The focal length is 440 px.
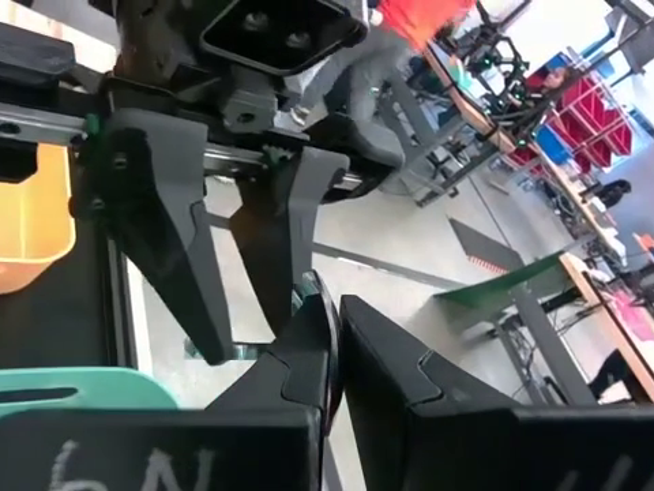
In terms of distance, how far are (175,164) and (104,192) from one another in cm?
2.9

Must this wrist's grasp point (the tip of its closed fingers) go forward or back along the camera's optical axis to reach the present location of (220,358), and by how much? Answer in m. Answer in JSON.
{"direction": "forward", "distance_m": 0.029}

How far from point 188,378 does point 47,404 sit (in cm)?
117.6

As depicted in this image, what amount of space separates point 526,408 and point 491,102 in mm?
3549

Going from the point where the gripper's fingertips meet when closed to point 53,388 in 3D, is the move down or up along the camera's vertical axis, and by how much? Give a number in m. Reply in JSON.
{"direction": "down", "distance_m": 0.076}

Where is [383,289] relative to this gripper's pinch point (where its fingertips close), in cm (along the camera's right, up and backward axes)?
(31.1, -23.3, -243.1)

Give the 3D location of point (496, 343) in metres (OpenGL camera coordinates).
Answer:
(1.166, -0.673, -3.136)

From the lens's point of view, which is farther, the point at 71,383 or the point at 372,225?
the point at 372,225

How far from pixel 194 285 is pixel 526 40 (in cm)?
434.7

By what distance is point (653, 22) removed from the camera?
332.1 centimetres

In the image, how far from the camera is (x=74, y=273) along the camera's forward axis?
1.419ft

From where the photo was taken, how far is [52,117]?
0.13 metres

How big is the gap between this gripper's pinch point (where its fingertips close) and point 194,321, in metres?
0.06

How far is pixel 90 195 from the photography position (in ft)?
0.47

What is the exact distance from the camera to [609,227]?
14.183 feet

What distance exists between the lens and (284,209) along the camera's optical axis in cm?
17.5

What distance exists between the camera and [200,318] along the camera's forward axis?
0.14 metres

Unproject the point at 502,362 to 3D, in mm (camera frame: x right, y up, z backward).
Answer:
(1167, -780, -3041)

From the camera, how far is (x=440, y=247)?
3.45 meters

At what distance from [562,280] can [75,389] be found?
2.76m

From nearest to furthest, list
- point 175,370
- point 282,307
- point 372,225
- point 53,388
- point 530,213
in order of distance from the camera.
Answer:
point 282,307
point 53,388
point 175,370
point 372,225
point 530,213

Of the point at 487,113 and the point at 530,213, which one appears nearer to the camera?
the point at 487,113

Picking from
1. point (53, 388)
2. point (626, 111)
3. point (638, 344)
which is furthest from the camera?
point (626, 111)

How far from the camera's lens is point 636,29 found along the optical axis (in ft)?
11.05

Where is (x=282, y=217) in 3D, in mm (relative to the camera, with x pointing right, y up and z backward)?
(-18, 11, -176)

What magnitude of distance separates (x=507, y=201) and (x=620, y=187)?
1.24 meters

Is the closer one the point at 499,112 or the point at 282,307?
the point at 282,307
